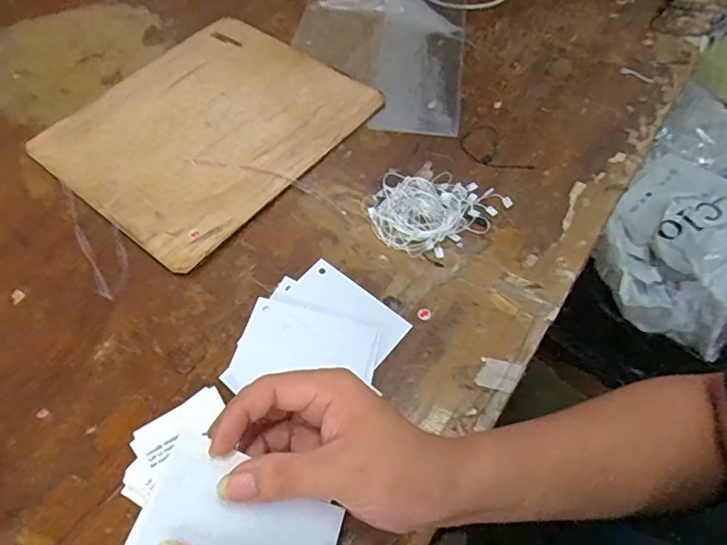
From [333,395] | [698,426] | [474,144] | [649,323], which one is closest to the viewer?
[333,395]

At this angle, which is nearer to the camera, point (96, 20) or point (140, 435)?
point (140, 435)

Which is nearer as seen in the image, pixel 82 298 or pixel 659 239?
pixel 82 298

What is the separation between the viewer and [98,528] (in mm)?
365

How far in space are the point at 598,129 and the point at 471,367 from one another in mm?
300

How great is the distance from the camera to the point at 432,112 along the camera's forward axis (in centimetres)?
57.2

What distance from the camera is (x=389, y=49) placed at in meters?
0.615

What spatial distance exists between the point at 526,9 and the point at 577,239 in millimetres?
366

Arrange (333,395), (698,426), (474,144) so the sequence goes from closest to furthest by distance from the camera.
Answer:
(333,395) → (698,426) → (474,144)

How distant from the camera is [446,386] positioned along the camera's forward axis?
41.1cm

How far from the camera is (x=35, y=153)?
1.750 ft

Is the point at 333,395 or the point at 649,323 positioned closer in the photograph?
the point at 333,395

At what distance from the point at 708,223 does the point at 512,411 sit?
480mm

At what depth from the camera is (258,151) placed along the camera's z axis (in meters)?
0.533

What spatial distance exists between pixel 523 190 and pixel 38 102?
523mm

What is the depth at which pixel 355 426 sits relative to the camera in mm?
277

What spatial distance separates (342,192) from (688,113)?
89.4cm

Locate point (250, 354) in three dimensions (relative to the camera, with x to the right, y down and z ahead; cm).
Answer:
(-8.7, 6.2, 41.7)

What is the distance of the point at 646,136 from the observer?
0.539m

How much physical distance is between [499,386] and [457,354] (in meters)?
0.039

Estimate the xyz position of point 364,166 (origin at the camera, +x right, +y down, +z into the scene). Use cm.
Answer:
(0.1, -10.4, 52.3)

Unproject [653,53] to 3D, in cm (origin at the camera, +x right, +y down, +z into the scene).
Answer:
(33.1, -25.1, 61.0)

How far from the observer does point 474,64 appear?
60.0 centimetres
